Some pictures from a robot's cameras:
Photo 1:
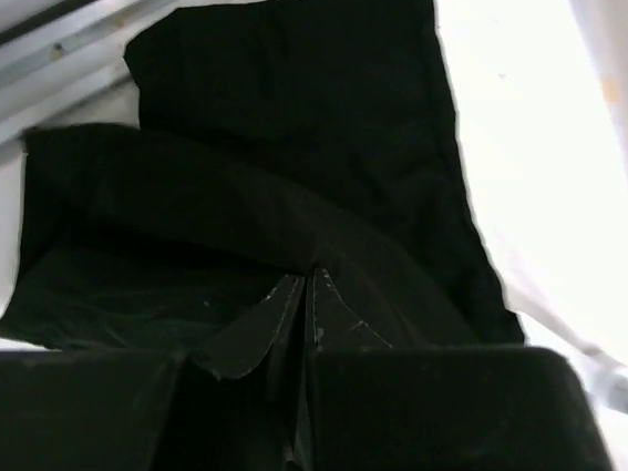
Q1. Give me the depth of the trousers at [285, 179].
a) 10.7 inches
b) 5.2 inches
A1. a)

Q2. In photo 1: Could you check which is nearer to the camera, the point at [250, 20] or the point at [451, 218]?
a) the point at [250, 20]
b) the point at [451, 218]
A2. a)

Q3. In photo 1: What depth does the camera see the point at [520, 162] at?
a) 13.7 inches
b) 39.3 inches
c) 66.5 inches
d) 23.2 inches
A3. a)

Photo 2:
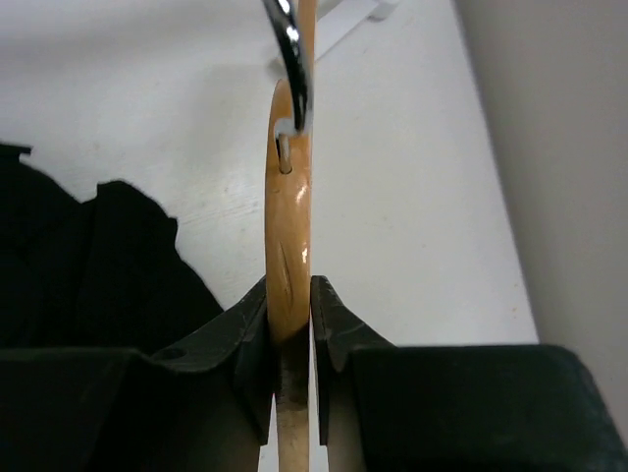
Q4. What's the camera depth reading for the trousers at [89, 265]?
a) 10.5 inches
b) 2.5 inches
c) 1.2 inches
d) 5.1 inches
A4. a)

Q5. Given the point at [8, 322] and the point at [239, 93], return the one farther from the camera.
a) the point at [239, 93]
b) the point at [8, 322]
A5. a)

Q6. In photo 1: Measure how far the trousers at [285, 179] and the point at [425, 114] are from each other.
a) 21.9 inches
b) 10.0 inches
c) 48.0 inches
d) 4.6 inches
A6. d)

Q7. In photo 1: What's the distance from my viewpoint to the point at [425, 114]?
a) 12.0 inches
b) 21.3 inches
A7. a)

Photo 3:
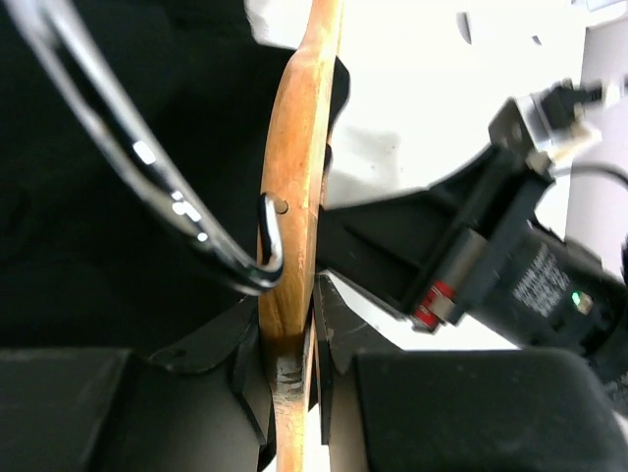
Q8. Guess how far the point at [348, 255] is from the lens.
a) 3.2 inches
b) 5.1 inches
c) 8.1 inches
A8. c)

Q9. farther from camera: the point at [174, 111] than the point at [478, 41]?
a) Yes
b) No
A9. b)

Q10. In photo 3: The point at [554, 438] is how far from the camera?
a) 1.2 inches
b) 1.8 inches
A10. a)

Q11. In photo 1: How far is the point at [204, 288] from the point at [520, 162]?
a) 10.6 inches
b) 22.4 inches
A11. a)

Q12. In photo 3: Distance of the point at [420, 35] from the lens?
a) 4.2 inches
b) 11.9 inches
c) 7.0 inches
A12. b)

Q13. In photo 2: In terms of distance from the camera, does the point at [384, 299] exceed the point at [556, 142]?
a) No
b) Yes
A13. a)

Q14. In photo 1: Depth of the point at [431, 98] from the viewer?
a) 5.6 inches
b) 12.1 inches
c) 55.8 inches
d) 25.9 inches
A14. b)

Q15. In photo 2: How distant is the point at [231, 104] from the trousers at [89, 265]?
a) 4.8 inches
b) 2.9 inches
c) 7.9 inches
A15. c)

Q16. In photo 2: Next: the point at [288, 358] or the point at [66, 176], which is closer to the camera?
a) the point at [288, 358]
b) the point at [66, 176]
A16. a)

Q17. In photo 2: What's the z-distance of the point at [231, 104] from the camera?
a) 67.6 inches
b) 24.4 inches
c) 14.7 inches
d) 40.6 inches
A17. c)

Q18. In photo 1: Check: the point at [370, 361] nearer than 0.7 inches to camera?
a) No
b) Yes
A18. a)

